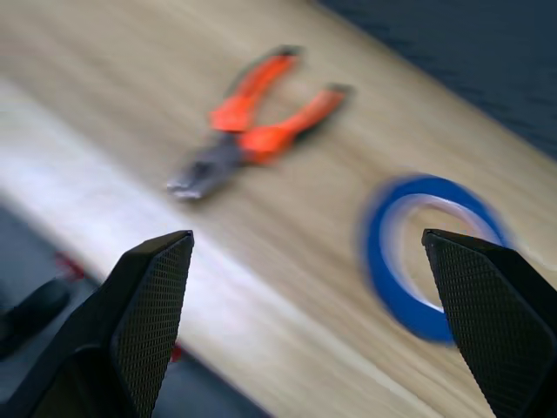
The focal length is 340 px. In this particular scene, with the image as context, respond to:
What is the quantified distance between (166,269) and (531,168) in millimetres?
315

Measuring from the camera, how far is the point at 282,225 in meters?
0.22

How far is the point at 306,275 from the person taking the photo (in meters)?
0.21

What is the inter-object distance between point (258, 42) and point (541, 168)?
0.26 metres

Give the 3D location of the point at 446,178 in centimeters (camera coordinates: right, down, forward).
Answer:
(13.0, -2.3, 25.8)

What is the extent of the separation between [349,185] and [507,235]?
12.5 centimetres

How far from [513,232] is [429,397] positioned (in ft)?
0.46

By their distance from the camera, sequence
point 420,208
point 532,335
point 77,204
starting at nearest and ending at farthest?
1. point 532,335
2. point 77,204
3. point 420,208

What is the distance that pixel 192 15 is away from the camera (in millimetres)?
267

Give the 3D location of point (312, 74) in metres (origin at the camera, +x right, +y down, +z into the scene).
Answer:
(0.030, -0.105, 0.267)

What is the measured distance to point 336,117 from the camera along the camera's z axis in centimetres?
25.6

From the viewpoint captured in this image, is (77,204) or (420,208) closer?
(77,204)

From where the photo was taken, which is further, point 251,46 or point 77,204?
point 251,46

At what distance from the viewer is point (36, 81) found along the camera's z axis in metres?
0.22

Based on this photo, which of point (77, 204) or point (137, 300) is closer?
point (137, 300)

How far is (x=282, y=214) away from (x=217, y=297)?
6.4 cm

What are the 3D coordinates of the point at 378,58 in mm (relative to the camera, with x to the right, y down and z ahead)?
(88, -128, 290)

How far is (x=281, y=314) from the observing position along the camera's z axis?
0.642 ft

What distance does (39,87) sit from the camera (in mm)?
219

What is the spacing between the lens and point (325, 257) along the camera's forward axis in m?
0.21

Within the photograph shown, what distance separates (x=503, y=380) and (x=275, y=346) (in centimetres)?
13.6

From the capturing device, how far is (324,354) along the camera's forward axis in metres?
0.19

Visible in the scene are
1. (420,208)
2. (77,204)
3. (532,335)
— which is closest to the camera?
(532,335)
